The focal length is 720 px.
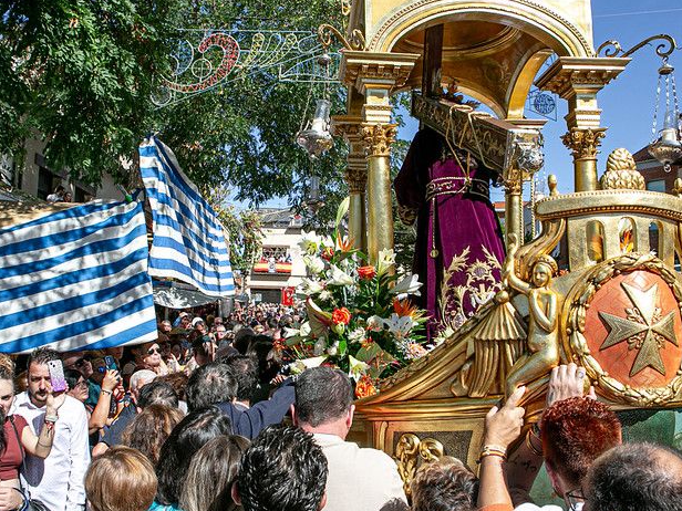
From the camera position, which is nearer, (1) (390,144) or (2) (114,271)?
(1) (390,144)

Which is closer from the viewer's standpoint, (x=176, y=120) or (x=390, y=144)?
(x=390, y=144)

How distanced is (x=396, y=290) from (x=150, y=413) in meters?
2.10

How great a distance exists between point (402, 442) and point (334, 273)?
1.75m

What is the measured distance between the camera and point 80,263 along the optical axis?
7.10 metres

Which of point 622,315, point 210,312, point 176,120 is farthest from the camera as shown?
point 210,312

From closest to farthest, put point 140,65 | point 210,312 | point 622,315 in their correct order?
point 622,315
point 140,65
point 210,312

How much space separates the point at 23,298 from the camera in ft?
22.3

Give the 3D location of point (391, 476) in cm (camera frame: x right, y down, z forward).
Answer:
(22, 95, 310)

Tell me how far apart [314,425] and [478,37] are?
5.56 meters

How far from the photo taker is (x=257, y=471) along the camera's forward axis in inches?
91.0

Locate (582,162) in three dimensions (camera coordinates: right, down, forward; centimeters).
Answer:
(207, -80, 620)

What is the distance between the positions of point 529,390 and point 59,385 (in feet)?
9.69

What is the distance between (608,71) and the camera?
5.76m

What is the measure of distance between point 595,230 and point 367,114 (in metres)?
2.62

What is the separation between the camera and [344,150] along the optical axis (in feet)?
66.4

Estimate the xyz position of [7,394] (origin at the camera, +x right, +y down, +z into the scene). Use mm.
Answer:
(-2267, 944, 4837)

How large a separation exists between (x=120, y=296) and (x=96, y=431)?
64.0 inches

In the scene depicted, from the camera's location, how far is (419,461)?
3.93 meters

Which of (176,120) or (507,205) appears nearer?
(507,205)

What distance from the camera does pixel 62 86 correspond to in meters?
10.1

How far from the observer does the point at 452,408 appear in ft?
12.7

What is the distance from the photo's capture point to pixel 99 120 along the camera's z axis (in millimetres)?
10521
